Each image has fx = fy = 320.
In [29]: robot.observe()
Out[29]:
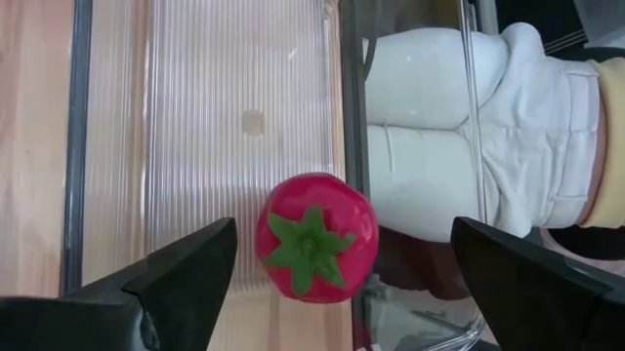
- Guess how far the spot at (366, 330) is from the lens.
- Maybe 0.232m.
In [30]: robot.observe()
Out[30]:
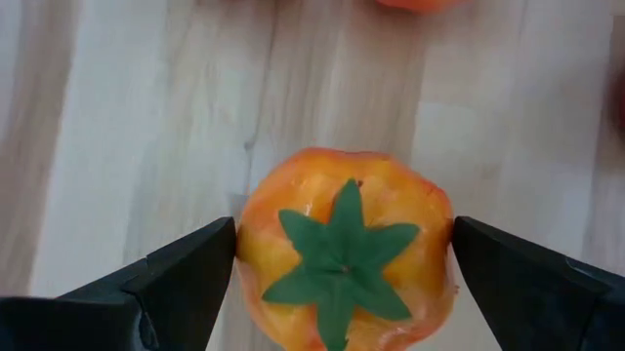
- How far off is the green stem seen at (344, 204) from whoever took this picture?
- I'd estimate 0.093m.
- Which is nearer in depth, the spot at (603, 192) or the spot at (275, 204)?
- The spot at (275, 204) is in front.
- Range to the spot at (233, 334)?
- Close to 0.148m.
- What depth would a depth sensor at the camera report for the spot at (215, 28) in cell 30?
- Roughly 0.153m from the viewpoint.
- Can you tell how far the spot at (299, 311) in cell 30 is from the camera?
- I'd say 0.093m.
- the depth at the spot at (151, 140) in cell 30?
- It's 0.152m away.
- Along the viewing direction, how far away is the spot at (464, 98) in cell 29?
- Roughly 0.565m.
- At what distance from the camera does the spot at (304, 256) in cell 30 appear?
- It's 0.092m away.
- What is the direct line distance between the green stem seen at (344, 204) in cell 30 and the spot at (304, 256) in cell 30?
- About 0.019m apart.
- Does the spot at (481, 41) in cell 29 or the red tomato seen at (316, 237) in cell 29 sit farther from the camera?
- the spot at (481, 41) in cell 29
